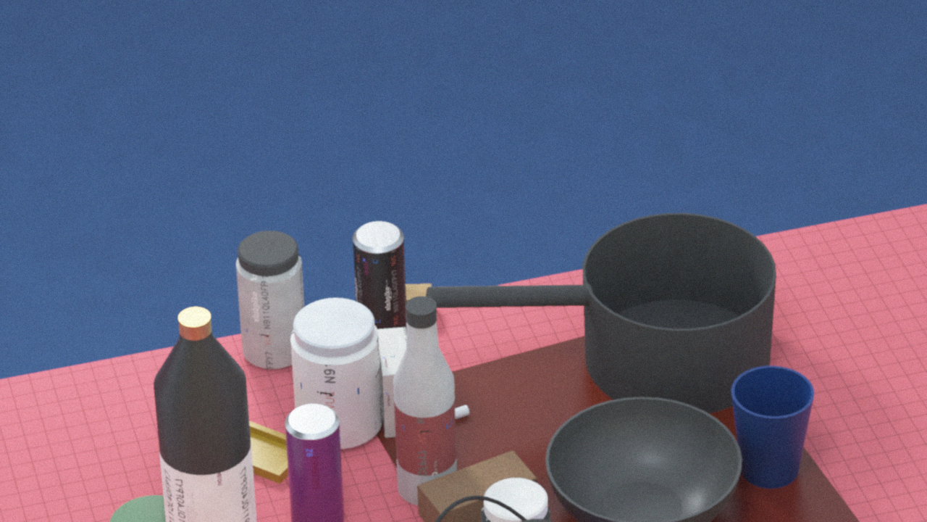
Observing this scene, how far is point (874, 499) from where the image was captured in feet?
11.966

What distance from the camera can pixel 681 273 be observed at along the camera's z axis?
12.739 ft

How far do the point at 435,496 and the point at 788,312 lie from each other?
19.83 inches

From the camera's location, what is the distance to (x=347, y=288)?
525.8 centimetres

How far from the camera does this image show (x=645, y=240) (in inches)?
151.64

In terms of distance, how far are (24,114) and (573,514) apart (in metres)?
2.255

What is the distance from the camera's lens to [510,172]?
5.476 m

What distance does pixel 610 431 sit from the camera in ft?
12.072

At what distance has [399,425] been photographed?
11.828 ft

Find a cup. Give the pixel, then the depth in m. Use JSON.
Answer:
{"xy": [771, 423], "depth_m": 3.595}

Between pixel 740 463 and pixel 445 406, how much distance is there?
0.296 meters

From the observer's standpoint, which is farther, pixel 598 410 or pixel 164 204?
pixel 164 204

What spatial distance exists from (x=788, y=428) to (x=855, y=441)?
0.142 meters

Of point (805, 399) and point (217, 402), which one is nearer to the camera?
point (217, 402)

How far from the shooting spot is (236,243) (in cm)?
534.8

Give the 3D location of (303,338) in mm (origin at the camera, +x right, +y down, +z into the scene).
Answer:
(-161, 77, 3652)

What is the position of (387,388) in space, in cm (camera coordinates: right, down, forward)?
(-7.7, 12.9, 369.7)

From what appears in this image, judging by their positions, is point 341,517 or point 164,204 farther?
point 164,204

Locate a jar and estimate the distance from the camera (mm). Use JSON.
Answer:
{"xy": [339, 365], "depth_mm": 3650}
